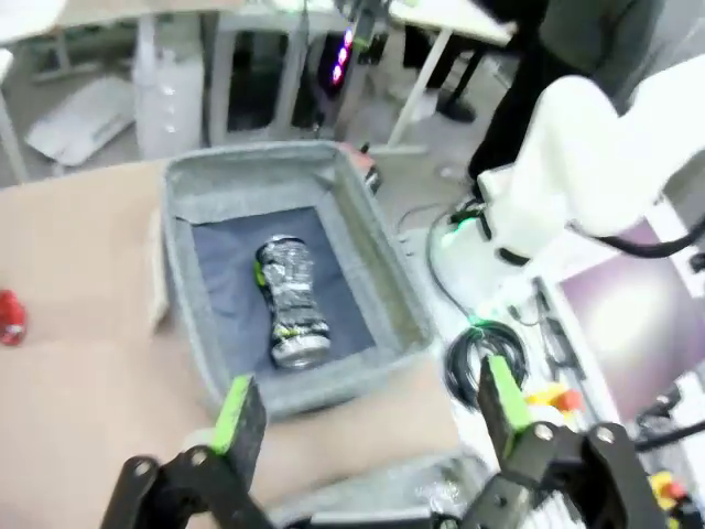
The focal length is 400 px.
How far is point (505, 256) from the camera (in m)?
0.560
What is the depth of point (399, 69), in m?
2.504
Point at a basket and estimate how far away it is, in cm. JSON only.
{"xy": [375, 277], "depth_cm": 46.5}
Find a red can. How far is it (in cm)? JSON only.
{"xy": [9, 317], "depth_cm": 30.2}
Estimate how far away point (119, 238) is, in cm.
41.5
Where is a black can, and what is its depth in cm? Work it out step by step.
Position in the image: (289, 301)
Edges: (279, 236), (304, 367)
Span in pixels = sqrt((304 - 279)^2 + (367 - 236)^2) = 133 px
Real span ≈ 13.8 cm
Depth = focal length * real span / span in pixels = 400 * 13.8 / 133 = 41.5 cm
